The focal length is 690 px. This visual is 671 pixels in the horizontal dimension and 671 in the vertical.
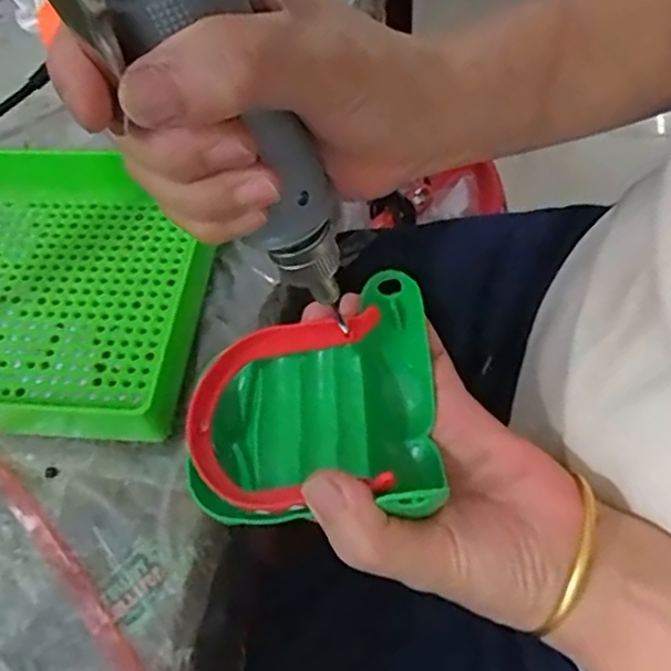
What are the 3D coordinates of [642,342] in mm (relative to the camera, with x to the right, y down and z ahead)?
(127, 2, 287)

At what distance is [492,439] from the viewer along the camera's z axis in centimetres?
28.4

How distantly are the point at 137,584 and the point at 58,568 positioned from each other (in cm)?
3.4

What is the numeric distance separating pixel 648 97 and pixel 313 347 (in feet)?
0.591

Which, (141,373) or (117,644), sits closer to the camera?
(117,644)

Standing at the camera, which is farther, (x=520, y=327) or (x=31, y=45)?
(x=31, y=45)

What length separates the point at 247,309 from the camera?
35.1 centimetres

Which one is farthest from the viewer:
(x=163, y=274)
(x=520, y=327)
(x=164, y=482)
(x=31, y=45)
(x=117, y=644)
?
(x=31, y=45)

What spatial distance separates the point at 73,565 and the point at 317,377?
12.6 cm

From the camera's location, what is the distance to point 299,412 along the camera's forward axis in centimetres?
28.4

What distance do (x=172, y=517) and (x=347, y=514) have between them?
0.102 meters

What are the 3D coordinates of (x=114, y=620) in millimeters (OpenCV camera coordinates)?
(-86, 110, 281)

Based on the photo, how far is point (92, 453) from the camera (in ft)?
1.029

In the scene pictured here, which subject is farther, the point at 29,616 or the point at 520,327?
the point at 520,327

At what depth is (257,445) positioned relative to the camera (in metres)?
0.282

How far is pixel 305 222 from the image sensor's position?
0.214 metres

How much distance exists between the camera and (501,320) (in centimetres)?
43.5

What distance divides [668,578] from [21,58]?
1.655ft

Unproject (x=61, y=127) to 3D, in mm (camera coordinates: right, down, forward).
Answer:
(-174, -132, 431)

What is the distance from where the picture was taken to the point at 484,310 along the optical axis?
1.449 feet

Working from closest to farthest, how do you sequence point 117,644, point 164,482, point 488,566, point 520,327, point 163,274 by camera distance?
point 488,566 → point 117,644 → point 164,482 → point 163,274 → point 520,327

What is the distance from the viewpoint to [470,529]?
0.254 meters

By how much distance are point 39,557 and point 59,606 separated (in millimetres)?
23
